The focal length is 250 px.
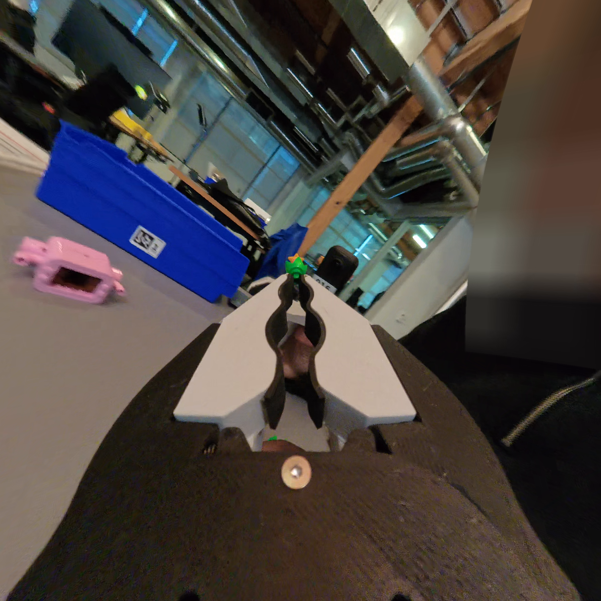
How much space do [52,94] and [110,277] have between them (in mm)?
2762

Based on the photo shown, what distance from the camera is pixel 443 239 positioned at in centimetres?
305.7

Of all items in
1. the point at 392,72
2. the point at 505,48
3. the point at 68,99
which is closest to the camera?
the point at 68,99

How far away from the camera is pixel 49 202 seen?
0.332m

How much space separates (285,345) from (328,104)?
4.989 m

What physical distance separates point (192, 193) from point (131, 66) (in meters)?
5.030

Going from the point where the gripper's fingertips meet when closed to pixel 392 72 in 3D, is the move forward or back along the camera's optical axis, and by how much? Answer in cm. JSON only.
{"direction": "forward", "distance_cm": 210.0}

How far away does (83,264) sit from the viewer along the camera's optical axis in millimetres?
218

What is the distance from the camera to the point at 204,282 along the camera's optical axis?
0.418 metres

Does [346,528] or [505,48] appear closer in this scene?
[346,528]

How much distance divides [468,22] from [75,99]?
3.272 m

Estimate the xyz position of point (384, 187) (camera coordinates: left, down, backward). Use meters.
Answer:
(-1.361, -1.844, -4.098)

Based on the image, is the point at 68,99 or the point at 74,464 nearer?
the point at 74,464

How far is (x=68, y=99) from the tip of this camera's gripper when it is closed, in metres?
2.213

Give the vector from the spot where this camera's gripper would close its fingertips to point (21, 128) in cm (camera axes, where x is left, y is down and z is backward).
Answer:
(167.0, -101.6, -135.8)

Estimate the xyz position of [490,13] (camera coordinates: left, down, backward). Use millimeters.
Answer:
(-1626, -2448, -2152)

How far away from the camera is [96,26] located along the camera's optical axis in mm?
4179

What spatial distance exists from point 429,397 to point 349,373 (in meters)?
0.022

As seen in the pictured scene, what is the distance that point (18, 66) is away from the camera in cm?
132.8

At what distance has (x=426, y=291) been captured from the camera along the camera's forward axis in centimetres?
322.6

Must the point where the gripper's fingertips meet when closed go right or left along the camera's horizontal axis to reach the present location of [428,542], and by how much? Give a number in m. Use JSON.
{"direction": "right", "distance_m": 0.021}

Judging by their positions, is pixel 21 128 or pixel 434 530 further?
pixel 21 128

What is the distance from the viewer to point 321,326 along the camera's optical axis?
9.6cm

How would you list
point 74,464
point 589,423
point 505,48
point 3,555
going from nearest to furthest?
point 3,555 < point 74,464 < point 589,423 < point 505,48

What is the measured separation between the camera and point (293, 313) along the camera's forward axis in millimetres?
234

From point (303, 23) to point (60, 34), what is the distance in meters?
4.123

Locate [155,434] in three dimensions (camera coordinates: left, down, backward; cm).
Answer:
(3.5, 3.2, -6.0)
